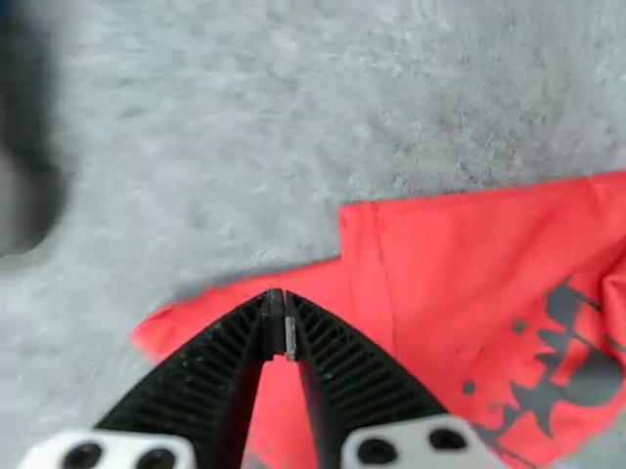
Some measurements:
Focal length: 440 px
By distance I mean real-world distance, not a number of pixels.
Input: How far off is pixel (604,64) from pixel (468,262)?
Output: Around 12.6 centimeters, point to point.
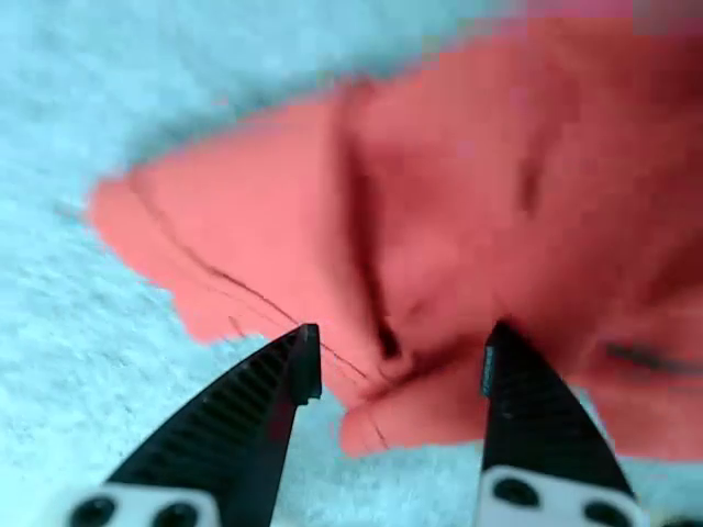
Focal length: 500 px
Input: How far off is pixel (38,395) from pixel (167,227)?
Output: Around 12.7 centimeters, point to point.
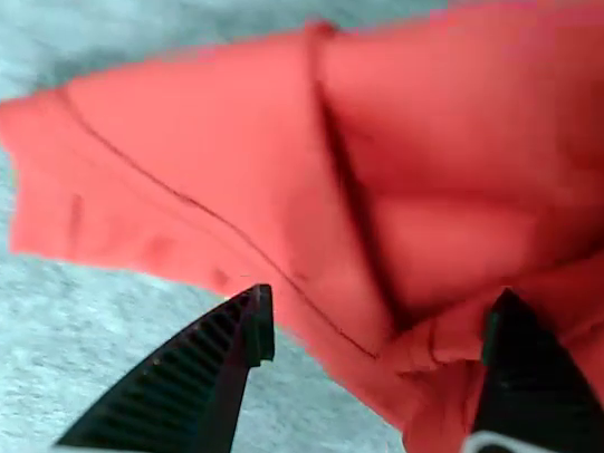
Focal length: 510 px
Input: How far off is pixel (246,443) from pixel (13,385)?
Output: Around 10.0 centimeters, point to point.
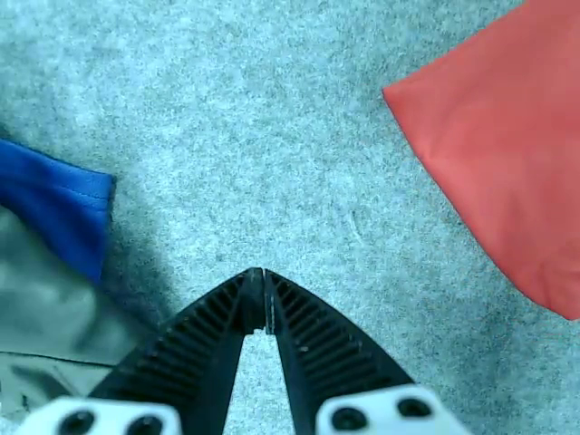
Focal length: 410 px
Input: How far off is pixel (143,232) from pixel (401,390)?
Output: Around 16.4 centimeters, point to point.
